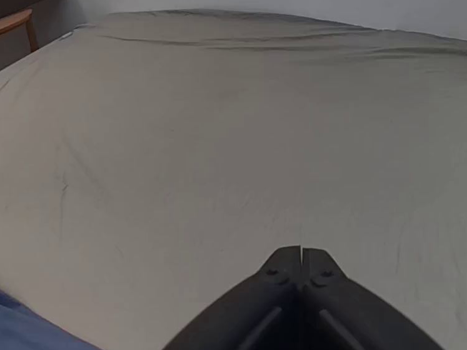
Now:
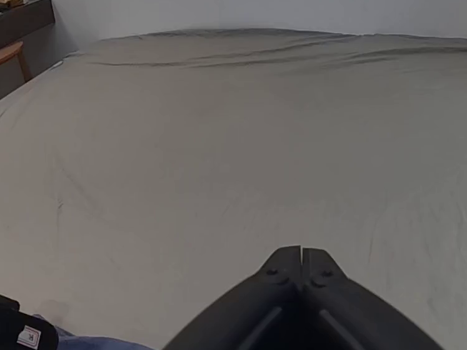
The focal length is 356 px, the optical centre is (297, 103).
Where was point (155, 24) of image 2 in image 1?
[170, 1]
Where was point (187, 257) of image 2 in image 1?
[202, 254]
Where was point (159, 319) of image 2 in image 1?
[172, 321]
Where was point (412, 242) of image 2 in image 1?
[439, 251]
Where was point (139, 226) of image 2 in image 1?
[150, 216]
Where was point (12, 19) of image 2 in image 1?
out of view
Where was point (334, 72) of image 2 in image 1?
[355, 66]
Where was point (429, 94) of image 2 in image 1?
[452, 97]
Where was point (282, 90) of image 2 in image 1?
[302, 80]
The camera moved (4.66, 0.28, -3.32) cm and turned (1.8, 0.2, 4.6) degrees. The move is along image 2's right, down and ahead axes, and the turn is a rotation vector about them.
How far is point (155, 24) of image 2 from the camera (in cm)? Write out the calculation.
Same point in image 1: (170, 1)
Lens distortion: too large to triangulate
Depth ~ 146.2 cm
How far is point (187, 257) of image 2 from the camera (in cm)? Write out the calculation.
Same point in image 1: (202, 254)
Lens distortion: too large to triangulate
Depth ~ 45.7 cm
